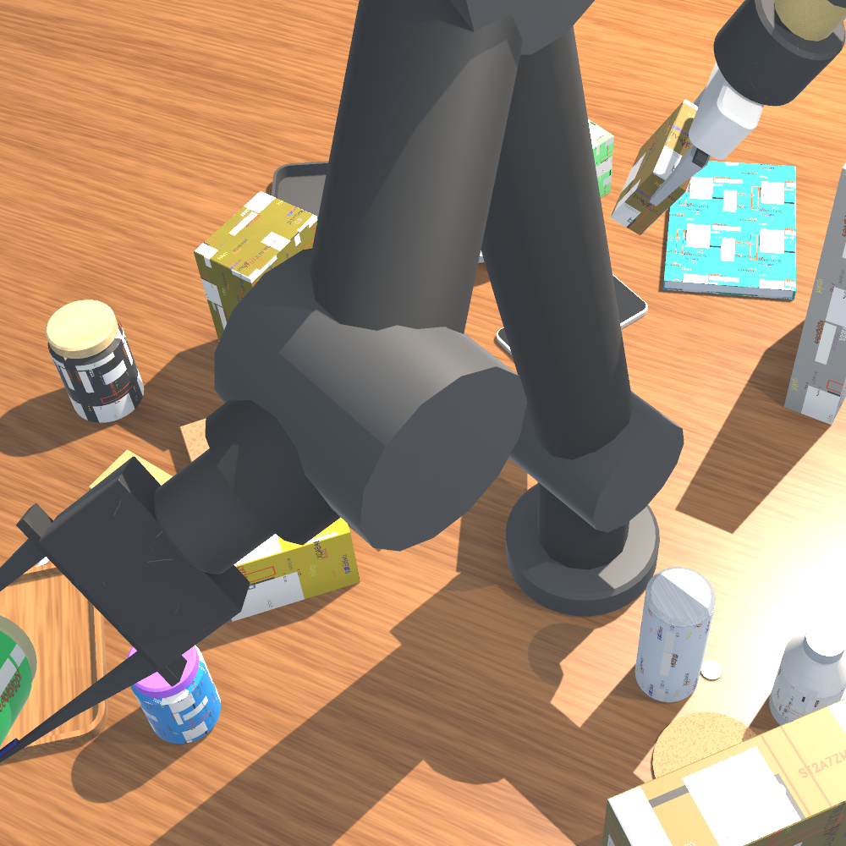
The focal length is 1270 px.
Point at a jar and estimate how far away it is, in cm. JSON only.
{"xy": [94, 360], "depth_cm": 121.6}
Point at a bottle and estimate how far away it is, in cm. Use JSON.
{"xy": [810, 672], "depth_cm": 96.9}
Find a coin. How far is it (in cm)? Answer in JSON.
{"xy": [711, 670], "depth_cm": 107.1}
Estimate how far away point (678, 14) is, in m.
1.662
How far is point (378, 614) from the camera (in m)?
1.129
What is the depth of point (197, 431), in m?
1.243
